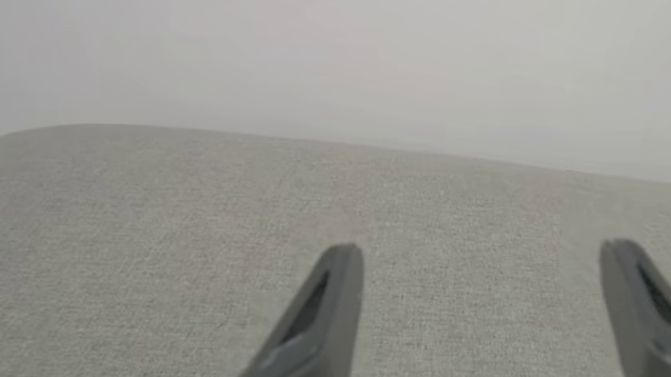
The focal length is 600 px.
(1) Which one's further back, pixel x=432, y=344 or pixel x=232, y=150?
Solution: That's pixel x=232, y=150.
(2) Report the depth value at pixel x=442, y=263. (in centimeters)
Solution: About 35.4 cm from the camera.
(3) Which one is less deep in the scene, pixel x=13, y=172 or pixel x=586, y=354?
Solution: Should be pixel x=586, y=354.
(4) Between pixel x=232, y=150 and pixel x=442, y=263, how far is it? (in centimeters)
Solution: Around 21.7 cm.
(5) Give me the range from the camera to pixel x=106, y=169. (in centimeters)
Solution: The camera is 47.3 cm from pixel x=106, y=169.
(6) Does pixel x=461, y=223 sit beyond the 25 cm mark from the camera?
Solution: Yes.
